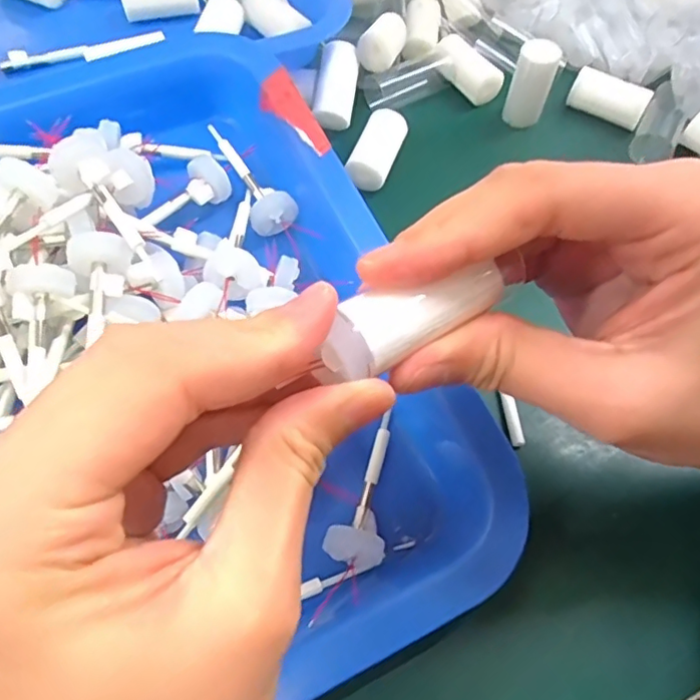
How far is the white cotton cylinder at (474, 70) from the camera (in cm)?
33.0
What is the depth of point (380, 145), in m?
0.29
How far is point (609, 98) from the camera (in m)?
0.31
